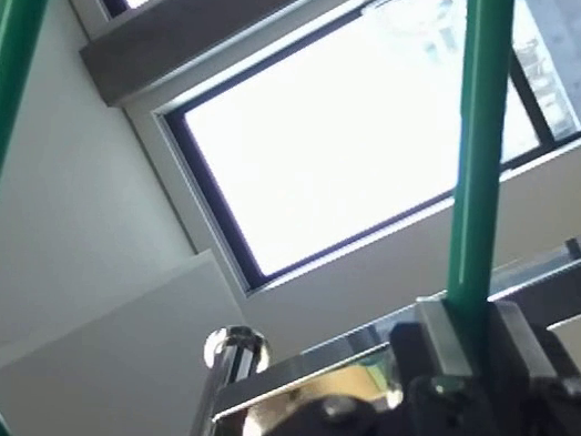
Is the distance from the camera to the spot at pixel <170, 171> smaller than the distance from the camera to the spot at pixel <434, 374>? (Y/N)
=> N.
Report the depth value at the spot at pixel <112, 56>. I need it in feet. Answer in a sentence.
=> In this image, the depth of the spot at pixel <112, 56> is roughly 13.1 feet.
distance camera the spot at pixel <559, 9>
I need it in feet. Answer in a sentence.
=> The distance between the lens and the spot at pixel <559, 9> is 12.8 feet.
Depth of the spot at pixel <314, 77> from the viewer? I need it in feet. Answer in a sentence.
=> In this image, the depth of the spot at pixel <314, 77> is roughly 13.5 feet.
